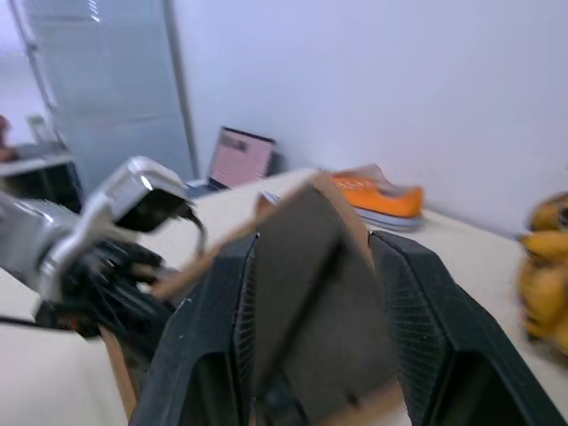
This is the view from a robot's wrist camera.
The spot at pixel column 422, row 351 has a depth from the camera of 0.066 meters.
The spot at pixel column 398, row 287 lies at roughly 0.078 meters from the camera.
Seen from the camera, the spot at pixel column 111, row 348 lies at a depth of 0.201 meters.
